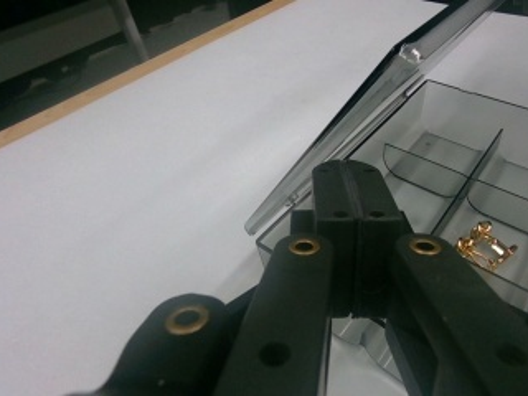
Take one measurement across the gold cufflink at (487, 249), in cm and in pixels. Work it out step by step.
True size ≈ 2.2 cm
Endpoints: (471, 235), (502, 262)
Apparent size = √((502 - 471)² + (262 - 235)²) = 41 px
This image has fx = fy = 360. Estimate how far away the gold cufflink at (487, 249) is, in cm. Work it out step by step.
Depth = focal length × true size / apparent size = 360 × 2.2 / 41 = 19.3 cm
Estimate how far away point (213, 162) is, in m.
0.279
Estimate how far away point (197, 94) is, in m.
0.352
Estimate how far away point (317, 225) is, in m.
0.083
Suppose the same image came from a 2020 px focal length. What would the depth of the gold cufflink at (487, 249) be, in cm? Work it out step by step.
Depth = focal length × true size / apparent size = 2020 × 2.2 / 41 = 108.4 cm
